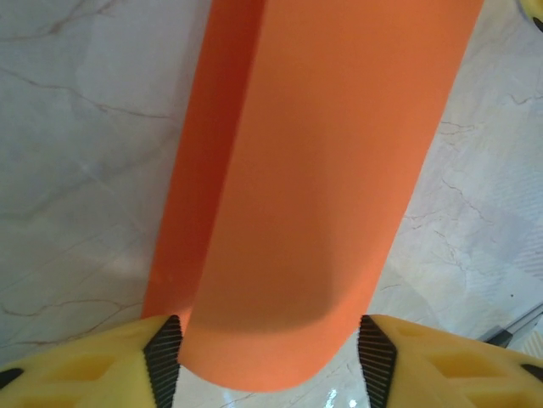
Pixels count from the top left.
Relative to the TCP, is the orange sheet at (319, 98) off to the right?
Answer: yes
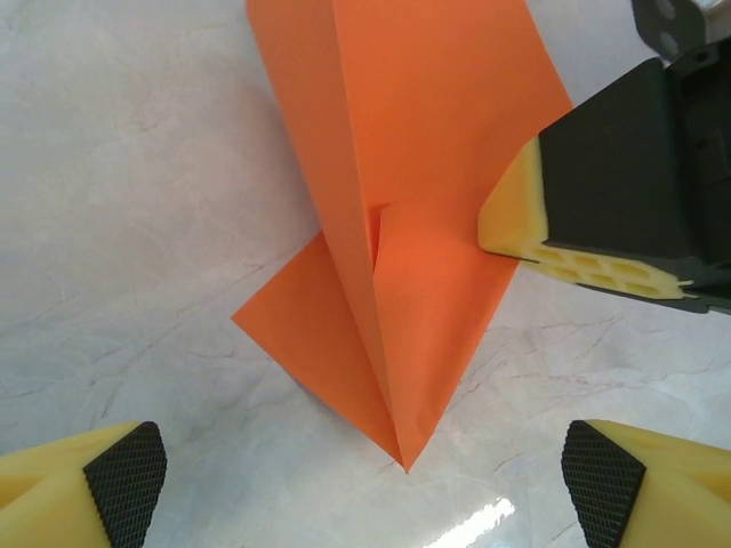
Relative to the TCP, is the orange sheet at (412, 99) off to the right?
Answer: yes
